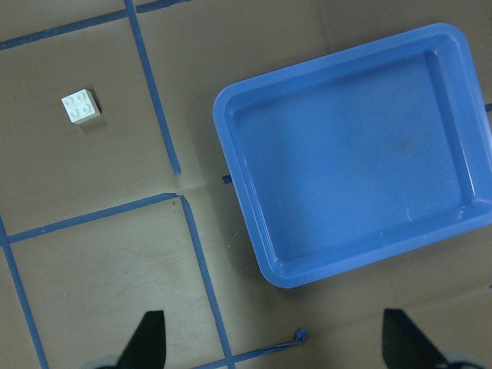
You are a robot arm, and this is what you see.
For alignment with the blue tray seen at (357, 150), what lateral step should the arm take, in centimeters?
13.5 cm to the right, approximately.
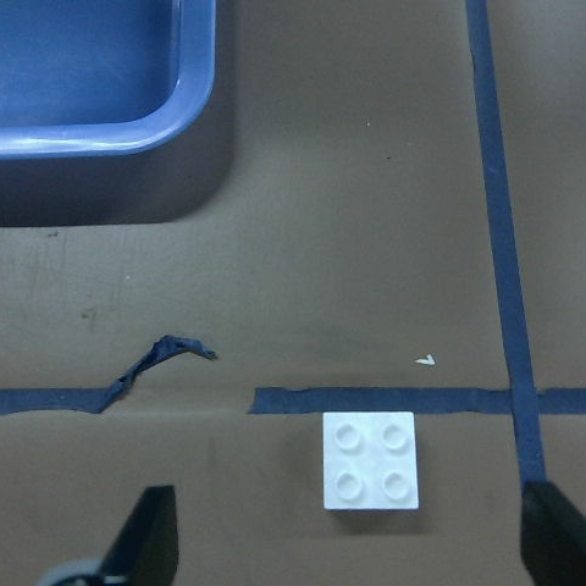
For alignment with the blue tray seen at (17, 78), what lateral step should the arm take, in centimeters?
14.6 cm to the left, approximately.
